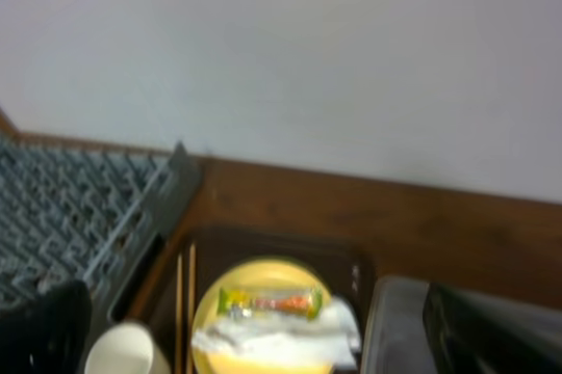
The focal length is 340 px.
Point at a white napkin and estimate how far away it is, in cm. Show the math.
Pixel: (275, 339)
Endpoints: (208, 328), (358, 333)
Apparent span = sqrt((358 - 208)**2 + (333 - 328)**2) = 150 px
True span ~ 18.9 cm
Distance from the camera = focal length * true span / apparent span = 340 * 18.9 / 150 = 42.8 cm
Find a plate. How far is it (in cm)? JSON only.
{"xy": [278, 273], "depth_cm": 48.1}
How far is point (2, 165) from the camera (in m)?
0.761
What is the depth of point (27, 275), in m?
0.555
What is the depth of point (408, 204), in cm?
53.6
